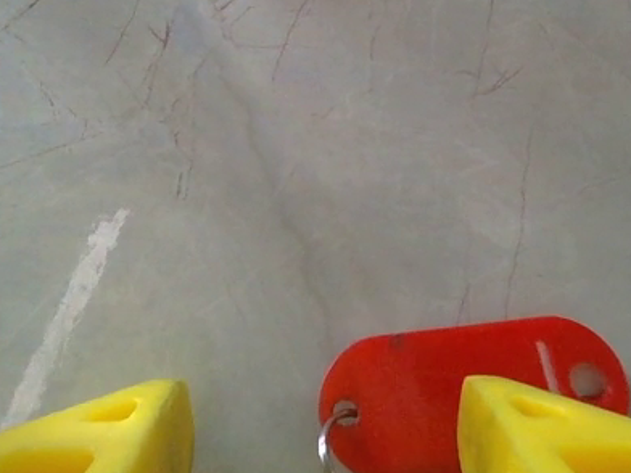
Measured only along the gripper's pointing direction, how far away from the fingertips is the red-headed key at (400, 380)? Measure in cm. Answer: ~0.6 centimetres
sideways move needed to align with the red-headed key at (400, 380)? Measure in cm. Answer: 1.2 centimetres to the right
